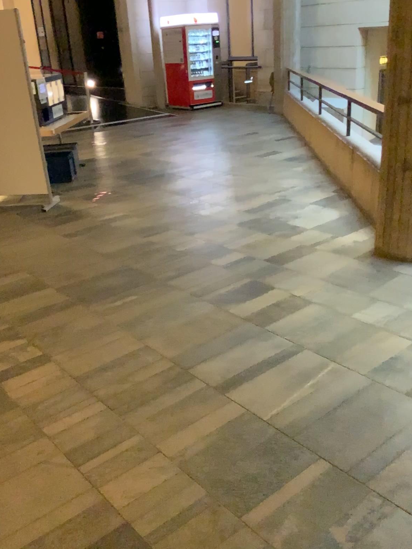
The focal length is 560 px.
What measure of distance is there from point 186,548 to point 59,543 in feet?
1.47

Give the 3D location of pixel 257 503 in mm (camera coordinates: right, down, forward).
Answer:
(190, 842, 2047)

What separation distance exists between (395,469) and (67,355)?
182cm

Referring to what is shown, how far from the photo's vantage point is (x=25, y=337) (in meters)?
3.36

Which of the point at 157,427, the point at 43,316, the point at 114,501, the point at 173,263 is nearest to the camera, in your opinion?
the point at 114,501

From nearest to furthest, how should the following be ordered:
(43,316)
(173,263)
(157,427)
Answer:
1. (157,427)
2. (43,316)
3. (173,263)

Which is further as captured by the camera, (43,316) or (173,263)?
(173,263)

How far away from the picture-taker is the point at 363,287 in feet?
12.1

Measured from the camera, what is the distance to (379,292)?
360 centimetres

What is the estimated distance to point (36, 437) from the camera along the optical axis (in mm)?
2483

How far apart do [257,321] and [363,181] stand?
6.53 ft

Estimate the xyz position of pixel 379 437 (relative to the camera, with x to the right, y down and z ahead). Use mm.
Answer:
(726, 685, 2336)

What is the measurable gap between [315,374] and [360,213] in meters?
2.51

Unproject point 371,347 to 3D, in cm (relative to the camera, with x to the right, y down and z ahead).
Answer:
(89, 40, 300)

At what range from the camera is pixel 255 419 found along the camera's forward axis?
251 cm

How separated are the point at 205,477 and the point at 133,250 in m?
2.69

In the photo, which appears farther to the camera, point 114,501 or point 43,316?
point 43,316

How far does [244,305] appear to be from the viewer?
356 centimetres

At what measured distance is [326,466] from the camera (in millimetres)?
2199

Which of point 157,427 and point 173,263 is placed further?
point 173,263

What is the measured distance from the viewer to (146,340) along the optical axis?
3236mm

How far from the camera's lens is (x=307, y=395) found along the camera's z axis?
2.65m

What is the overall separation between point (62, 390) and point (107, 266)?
166 cm
